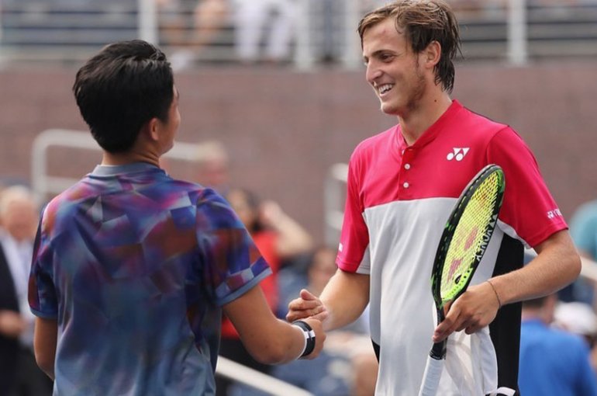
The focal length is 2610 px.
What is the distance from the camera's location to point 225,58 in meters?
26.2

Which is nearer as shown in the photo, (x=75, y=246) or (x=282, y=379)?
(x=75, y=246)

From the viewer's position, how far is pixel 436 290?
7.63 metres

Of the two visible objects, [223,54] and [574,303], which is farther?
[223,54]

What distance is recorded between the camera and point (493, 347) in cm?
814

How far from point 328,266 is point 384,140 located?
10.4m

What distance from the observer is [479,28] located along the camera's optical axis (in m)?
27.2

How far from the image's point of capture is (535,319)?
12992 millimetres

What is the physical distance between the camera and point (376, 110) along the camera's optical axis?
24.7 metres

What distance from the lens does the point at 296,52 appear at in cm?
2631

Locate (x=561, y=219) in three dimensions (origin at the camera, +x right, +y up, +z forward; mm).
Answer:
(814, -66, 8086)

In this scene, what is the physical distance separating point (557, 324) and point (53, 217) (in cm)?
1006

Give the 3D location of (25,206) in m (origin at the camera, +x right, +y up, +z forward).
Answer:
(-1.94, -0.06, 18.56)

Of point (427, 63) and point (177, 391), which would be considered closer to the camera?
point (177, 391)

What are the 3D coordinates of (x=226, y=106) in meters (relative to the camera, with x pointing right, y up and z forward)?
(-0.69, 0.88, 25.19)

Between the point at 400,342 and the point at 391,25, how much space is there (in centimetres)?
102

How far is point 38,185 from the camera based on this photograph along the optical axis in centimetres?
2408

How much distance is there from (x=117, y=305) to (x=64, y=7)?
1947 centimetres

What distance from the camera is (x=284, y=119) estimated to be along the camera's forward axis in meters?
25.2

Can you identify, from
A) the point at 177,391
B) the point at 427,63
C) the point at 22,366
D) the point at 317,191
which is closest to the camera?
the point at 177,391

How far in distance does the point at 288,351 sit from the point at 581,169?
708 inches

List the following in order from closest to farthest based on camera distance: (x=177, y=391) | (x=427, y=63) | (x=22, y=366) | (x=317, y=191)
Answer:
(x=177, y=391) < (x=427, y=63) < (x=22, y=366) < (x=317, y=191)

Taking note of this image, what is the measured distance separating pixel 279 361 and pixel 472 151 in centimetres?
113
